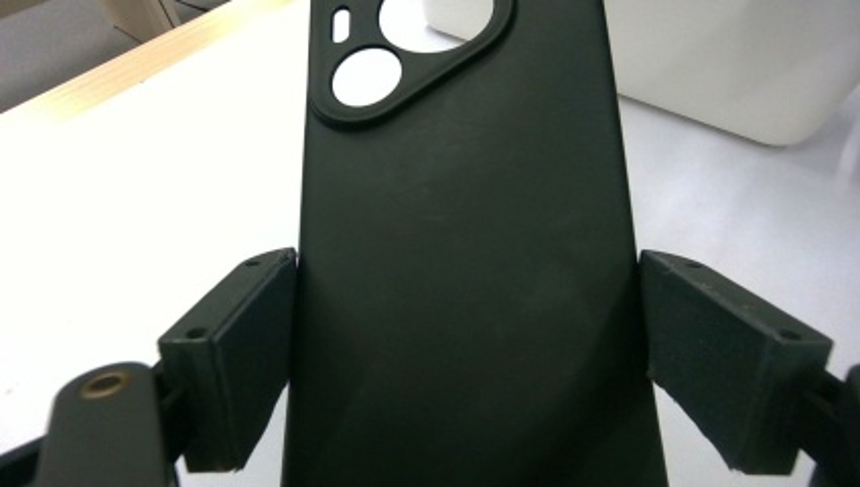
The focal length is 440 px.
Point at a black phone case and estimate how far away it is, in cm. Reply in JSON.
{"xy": [469, 384], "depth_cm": 8.3}
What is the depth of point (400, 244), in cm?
8.7
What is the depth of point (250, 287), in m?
0.076
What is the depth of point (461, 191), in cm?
8.9
